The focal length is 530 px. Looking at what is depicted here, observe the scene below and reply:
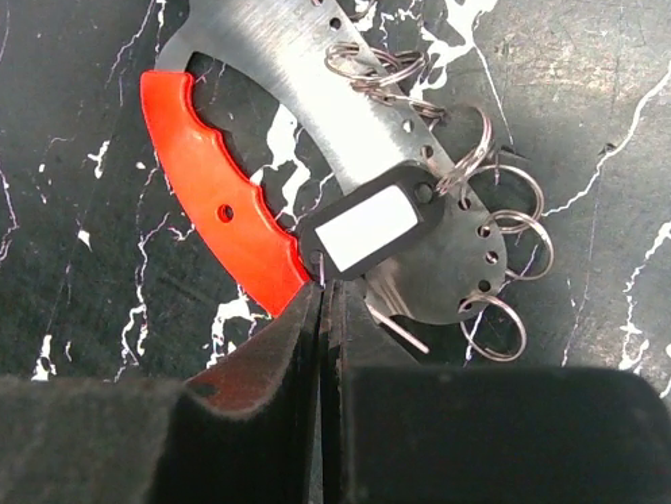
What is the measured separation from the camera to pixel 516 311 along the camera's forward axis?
0.547ft

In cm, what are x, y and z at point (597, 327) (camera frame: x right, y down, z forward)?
(8.0, 2.3, 15.9)

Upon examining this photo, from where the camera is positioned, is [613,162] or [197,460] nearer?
[197,460]

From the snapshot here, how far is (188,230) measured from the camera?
203 millimetres

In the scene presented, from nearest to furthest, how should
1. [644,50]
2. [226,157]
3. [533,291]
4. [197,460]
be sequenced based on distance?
[197,460], [644,50], [533,291], [226,157]

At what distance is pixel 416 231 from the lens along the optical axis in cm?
15.6

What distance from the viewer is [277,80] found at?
0.177 m

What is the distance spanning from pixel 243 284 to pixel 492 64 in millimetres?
112

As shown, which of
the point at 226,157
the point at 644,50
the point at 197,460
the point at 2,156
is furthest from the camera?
the point at 2,156

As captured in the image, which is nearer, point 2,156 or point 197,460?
point 197,460

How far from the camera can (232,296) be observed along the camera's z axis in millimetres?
202

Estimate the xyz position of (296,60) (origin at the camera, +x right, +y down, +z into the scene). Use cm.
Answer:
(-1.3, -6.3, 17.4)

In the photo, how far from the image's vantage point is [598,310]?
15.8cm

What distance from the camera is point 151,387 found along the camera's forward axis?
35 mm

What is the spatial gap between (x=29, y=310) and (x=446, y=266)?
18.7 centimetres

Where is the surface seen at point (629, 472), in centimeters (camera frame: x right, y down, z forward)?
(1.7, 1.3, 3.1)

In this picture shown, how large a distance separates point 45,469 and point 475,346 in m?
0.156

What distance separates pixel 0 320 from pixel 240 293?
13.0cm

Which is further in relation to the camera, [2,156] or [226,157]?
[2,156]

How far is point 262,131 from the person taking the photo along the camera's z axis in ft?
0.604

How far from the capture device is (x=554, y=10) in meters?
0.145

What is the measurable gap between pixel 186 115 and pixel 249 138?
2.4 centimetres

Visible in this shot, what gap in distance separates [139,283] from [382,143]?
0.115 meters
